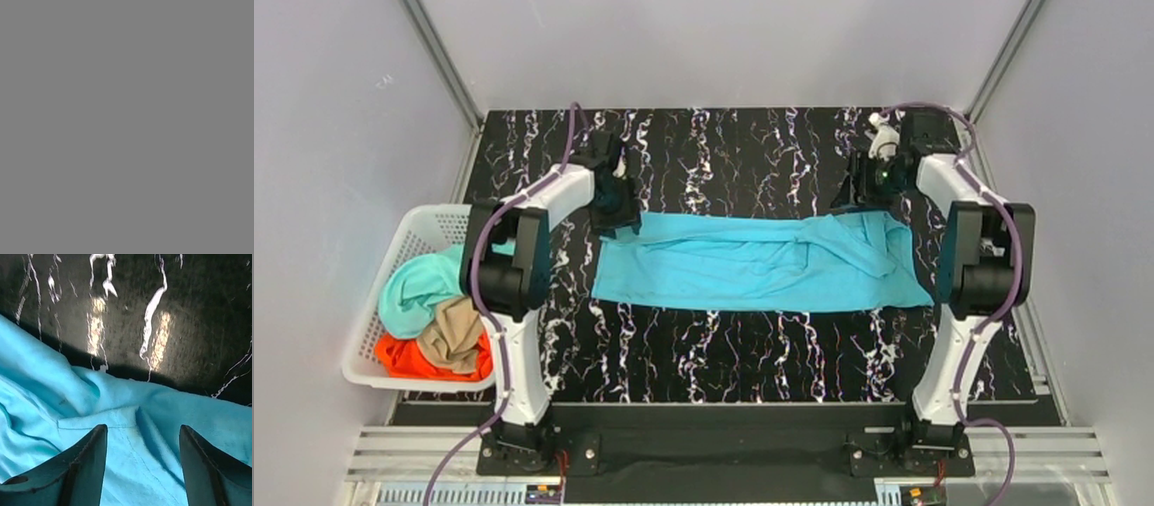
1. How far would the fingers have to move in a straight line to touch the wrinkled cloth at pixel (143, 453)?
About 2.5 centimetres
